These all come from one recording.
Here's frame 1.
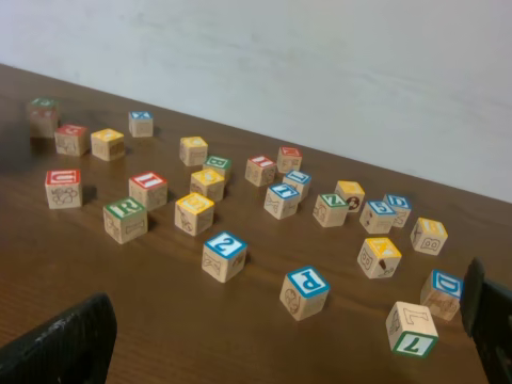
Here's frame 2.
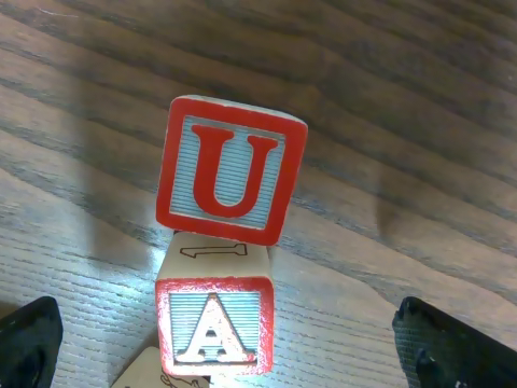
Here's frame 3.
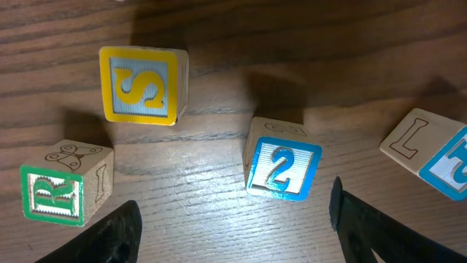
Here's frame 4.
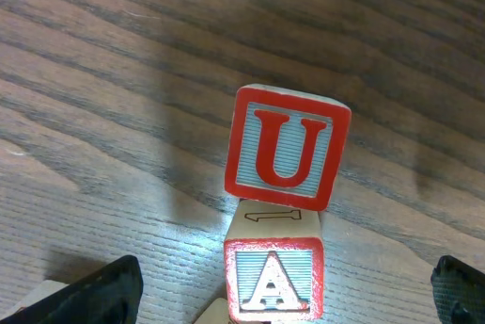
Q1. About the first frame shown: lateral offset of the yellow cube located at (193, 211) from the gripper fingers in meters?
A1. left 0.092m

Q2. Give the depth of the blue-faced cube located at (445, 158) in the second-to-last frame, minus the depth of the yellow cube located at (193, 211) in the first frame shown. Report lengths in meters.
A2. -0.247m

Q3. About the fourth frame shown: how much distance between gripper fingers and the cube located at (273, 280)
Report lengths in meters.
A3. 0.004m

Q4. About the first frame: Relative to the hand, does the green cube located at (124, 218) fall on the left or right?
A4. left

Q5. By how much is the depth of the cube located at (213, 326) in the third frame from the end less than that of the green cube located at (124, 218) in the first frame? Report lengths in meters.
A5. 0.235m

